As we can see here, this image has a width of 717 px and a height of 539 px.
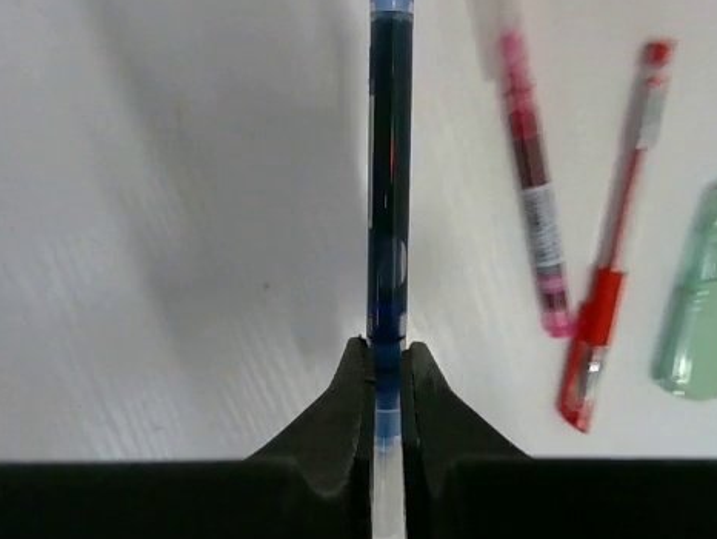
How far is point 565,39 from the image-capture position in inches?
8.26

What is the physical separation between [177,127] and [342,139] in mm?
55

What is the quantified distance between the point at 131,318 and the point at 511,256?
13.8cm

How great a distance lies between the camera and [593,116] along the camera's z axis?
8.49 inches

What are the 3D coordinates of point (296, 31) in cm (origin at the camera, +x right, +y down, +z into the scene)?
(-2.0, -7.9, 20.2)

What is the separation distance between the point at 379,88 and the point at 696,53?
0.543ft

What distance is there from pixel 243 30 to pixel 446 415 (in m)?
0.154

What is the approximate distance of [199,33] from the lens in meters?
0.200

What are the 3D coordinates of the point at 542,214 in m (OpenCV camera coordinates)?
(0.066, -0.020, 0.215)

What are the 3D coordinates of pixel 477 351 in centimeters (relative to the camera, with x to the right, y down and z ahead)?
(4.6, 3.1, 22.8)

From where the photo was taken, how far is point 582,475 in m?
0.033

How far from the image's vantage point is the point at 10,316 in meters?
0.212

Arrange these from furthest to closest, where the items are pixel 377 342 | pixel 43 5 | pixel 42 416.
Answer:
pixel 42 416
pixel 43 5
pixel 377 342

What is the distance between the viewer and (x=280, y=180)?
21.1 centimetres

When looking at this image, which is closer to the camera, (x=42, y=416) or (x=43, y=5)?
(x=43, y=5)

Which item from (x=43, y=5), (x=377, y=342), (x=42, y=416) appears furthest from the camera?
(x=42, y=416)

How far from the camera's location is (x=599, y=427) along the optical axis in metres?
0.239

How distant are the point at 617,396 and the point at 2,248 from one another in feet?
0.762

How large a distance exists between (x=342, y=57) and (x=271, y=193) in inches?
2.03

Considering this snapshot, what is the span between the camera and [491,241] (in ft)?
0.725

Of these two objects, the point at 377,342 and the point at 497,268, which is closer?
the point at 377,342

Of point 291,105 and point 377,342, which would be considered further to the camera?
point 291,105

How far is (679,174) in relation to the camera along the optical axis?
223 mm
